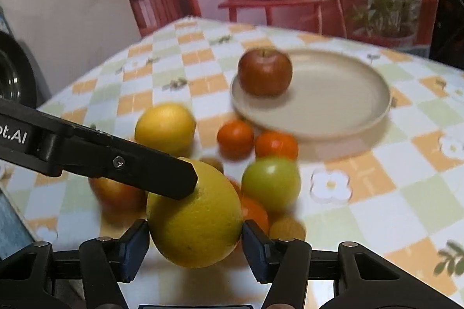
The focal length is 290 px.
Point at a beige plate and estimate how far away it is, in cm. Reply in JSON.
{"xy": [336, 96], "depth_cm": 32.2}
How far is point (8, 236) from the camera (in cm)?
28.5
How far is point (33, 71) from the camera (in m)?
1.25
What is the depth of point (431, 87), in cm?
30.4
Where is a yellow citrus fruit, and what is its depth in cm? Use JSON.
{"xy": [197, 230], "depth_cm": 12.9}
